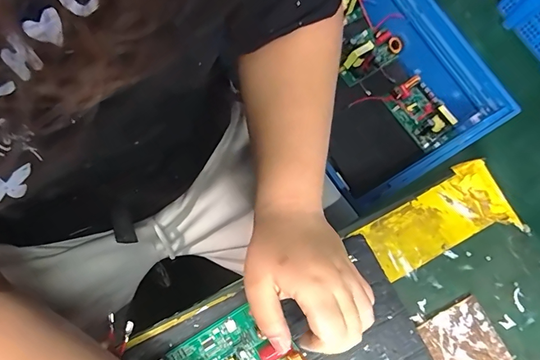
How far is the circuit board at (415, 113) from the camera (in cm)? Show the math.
Opposite edges: (396, 86), (444, 142)
Actual size ≈ 15.2 cm
Size in the image = sqrt((444 - 396)^2 + (142 - 86)^2) = 74 px
Focal length ≈ 390 px
Depth = focal length * actual size / size in the image = 390 * 15.2 / 74 = 80.1 cm
